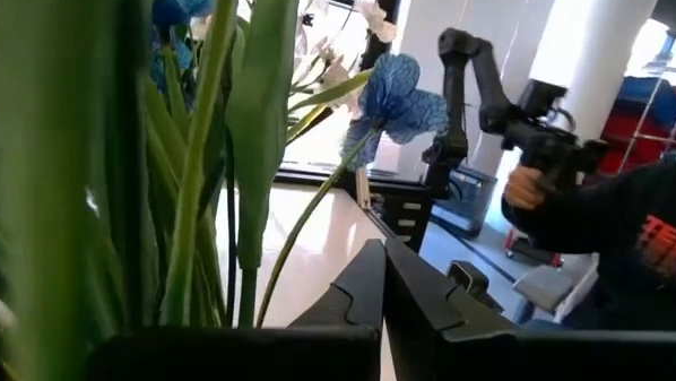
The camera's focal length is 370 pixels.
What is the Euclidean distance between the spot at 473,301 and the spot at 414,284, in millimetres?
13 mm.
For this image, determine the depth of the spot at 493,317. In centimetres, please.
6.0 cm.
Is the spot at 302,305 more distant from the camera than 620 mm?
No.
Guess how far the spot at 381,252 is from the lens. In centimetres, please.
9.1 cm.
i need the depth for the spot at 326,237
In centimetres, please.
59.3 cm.
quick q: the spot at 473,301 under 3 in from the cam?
Yes.
